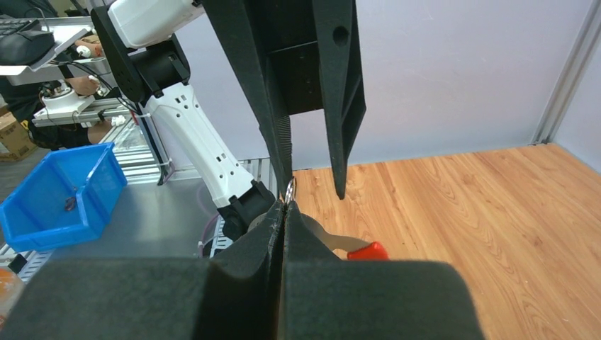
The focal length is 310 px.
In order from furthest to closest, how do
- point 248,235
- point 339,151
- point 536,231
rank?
point 536,231 → point 339,151 → point 248,235

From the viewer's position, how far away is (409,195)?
0.666m

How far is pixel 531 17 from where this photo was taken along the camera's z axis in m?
0.655

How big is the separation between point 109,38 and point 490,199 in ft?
2.393

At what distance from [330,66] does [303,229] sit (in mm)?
87

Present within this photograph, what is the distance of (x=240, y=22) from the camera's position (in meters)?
0.150

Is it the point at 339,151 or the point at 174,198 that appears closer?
the point at 339,151

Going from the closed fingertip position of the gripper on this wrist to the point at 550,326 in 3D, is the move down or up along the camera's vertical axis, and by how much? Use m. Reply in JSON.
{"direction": "down", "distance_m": 0.204}

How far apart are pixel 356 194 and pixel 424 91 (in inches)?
12.15

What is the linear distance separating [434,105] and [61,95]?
130.2cm

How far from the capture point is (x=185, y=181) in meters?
0.779

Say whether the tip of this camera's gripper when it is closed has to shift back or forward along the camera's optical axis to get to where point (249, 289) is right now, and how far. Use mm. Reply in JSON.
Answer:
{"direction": "back", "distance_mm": 105}

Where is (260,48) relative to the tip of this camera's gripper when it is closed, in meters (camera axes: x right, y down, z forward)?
(-0.014, -0.084, 0.015)

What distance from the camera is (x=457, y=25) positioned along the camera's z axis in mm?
657

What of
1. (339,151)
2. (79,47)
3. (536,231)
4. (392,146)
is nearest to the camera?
(339,151)

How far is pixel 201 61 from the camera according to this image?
0.679 meters

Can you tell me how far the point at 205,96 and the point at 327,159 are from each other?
0.355 m

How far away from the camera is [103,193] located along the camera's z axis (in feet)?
2.241

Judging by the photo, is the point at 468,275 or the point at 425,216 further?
the point at 425,216

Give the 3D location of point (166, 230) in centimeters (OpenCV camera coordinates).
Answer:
(-27.7, 13.2, 64.4)

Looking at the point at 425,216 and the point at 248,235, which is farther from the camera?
the point at 425,216

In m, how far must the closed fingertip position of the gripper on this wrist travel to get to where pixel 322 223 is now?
0.494

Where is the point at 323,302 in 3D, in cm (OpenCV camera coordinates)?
(0.3, 1.3, 3.1)

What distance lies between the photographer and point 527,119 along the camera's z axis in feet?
2.619

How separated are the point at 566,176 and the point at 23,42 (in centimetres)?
108.3

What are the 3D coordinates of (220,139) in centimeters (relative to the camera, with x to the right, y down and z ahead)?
(-12.0, -4.4, 47.7)

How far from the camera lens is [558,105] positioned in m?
0.762
